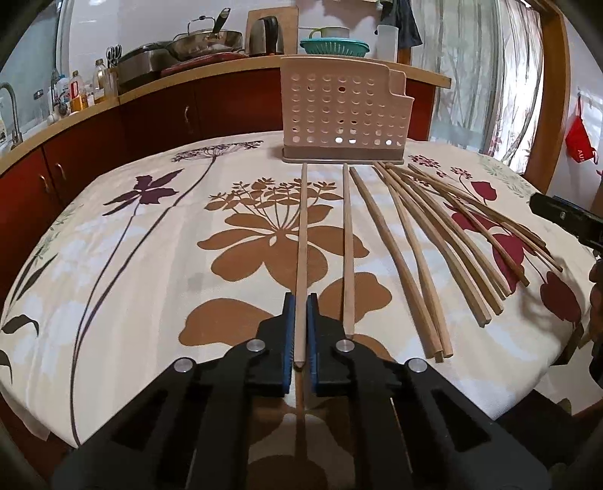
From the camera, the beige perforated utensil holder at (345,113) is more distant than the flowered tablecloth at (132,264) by 0.104 metres.
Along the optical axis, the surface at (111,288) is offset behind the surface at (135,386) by 0.051 metres.
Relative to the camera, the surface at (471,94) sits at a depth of 0.951 metres.
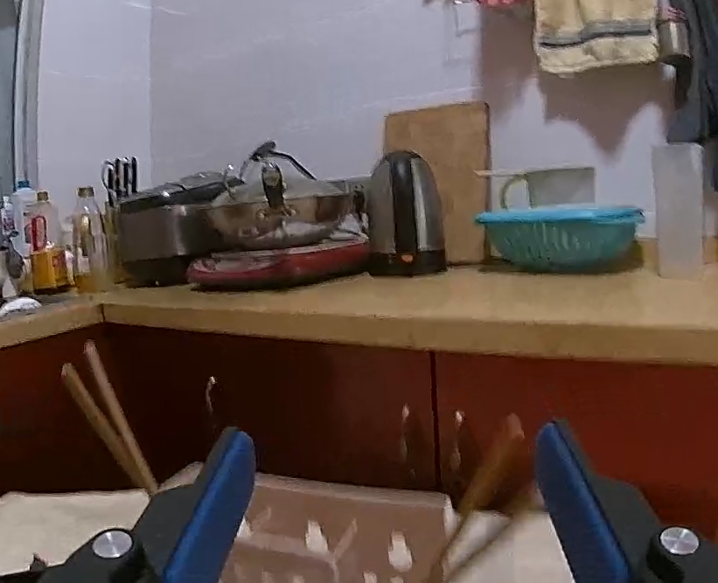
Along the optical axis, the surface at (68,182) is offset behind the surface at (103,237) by 0.278 metres.
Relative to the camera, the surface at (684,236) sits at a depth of 0.731 metres.
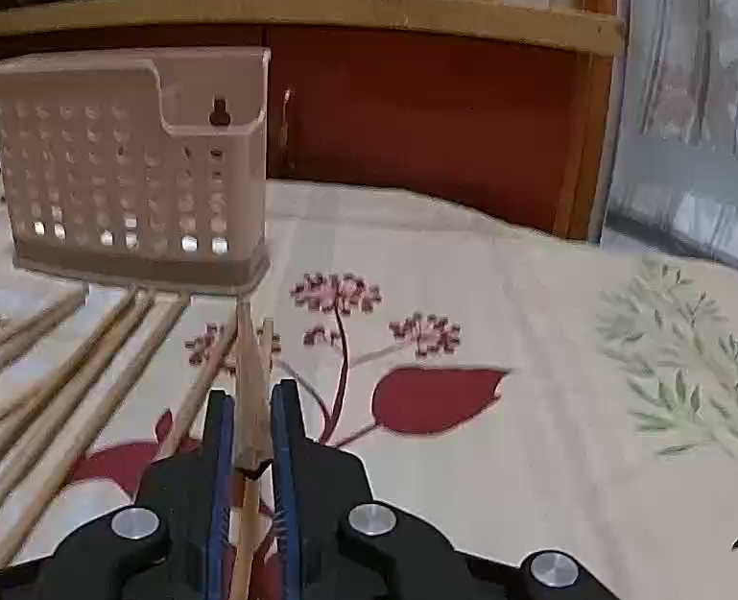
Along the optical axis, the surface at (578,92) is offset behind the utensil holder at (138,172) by 0.256 metres.
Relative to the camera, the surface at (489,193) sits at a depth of 0.658 metres.
